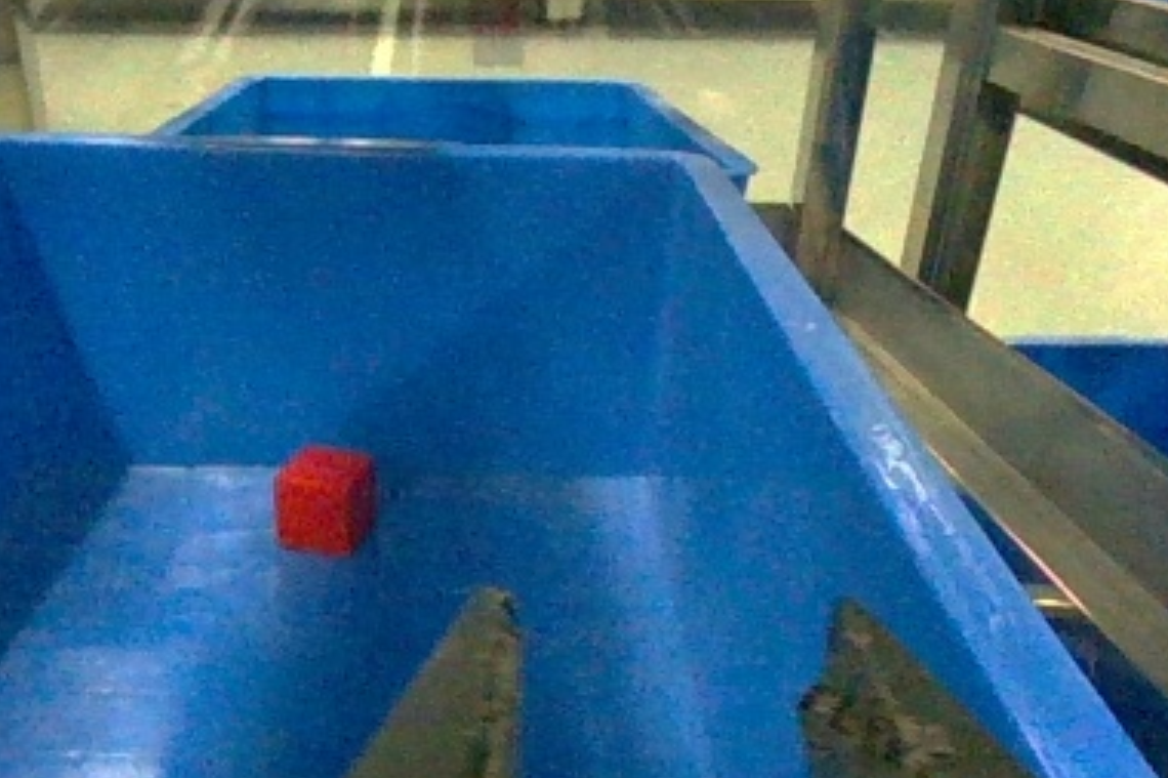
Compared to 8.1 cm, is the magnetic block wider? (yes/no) no
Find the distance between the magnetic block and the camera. Roughly 54 cm.
